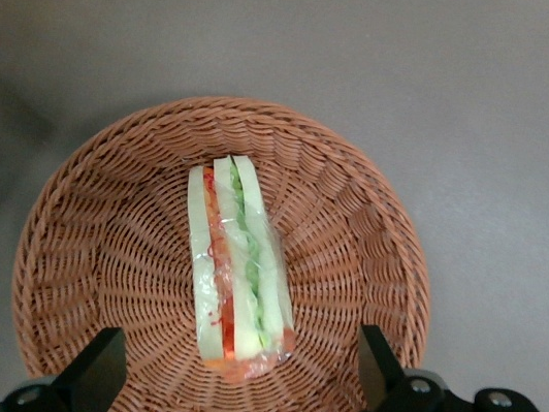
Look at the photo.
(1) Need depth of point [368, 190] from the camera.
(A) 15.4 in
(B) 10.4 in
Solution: B
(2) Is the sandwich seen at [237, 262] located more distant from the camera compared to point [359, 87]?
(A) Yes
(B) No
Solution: B
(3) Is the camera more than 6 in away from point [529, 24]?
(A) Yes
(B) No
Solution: A
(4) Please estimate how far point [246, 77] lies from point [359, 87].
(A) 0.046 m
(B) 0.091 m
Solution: B
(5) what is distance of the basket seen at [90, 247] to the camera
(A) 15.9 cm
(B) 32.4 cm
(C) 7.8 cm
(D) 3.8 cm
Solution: B
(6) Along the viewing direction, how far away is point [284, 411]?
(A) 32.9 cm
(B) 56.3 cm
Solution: A
